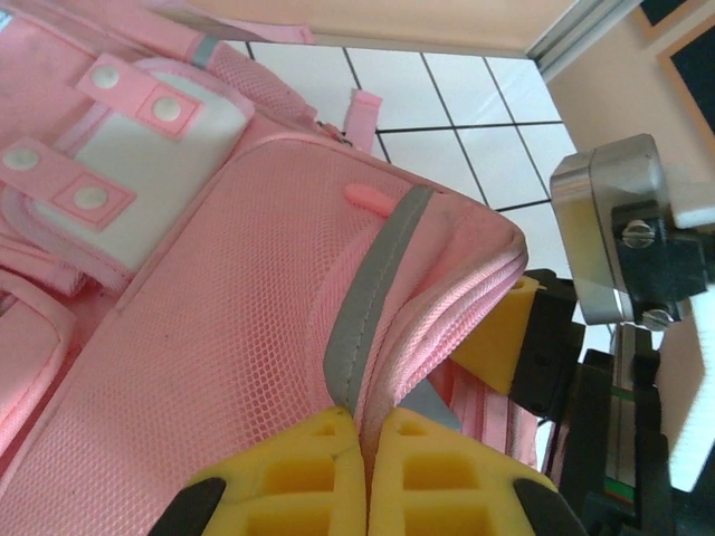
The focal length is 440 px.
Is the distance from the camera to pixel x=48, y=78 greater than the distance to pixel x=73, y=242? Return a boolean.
True
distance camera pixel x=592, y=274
10.3 centimeters.
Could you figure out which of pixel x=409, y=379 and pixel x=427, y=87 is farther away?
Pixel x=427, y=87.
